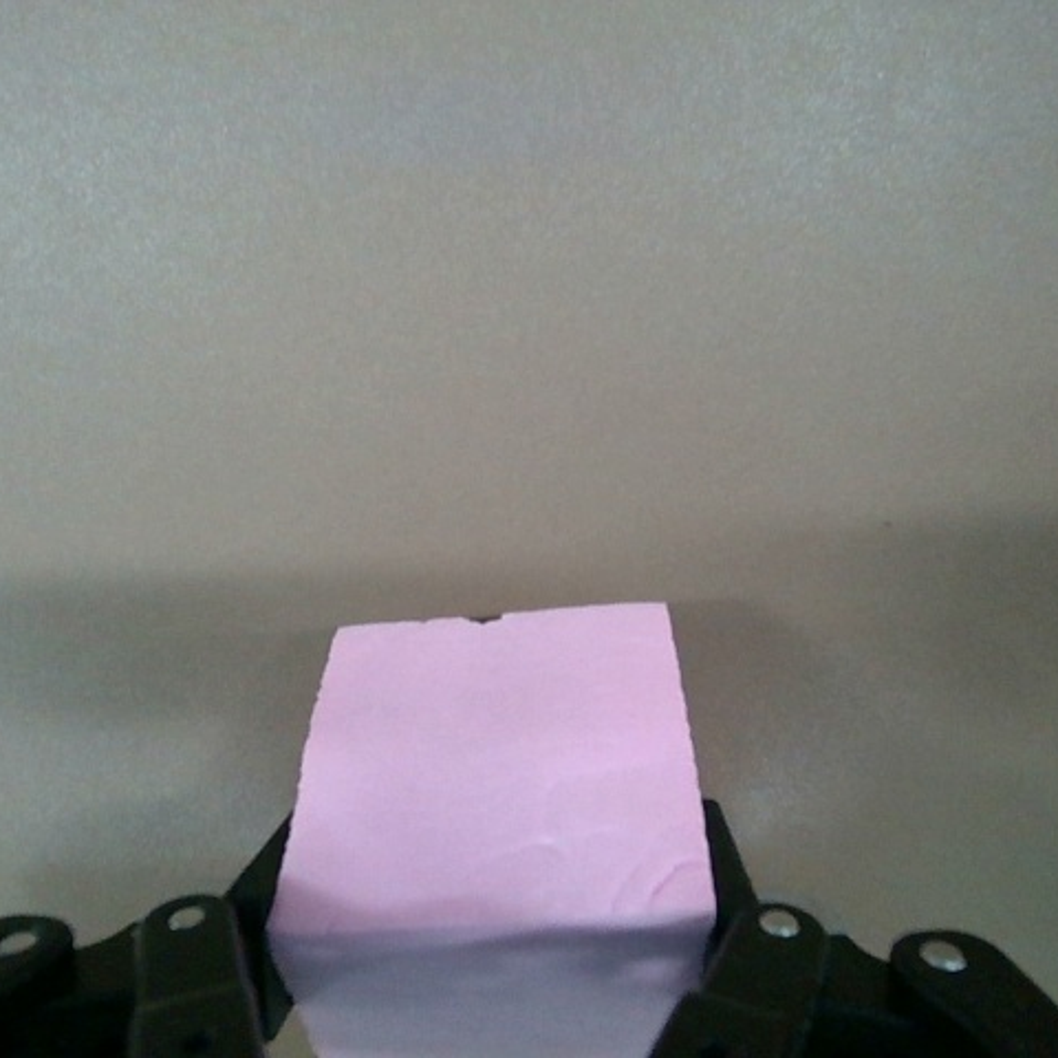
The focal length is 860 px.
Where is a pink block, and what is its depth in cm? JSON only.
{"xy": [497, 891], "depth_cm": 11.5}
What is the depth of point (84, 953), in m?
0.112
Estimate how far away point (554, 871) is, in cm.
11.7
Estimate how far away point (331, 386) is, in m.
0.171
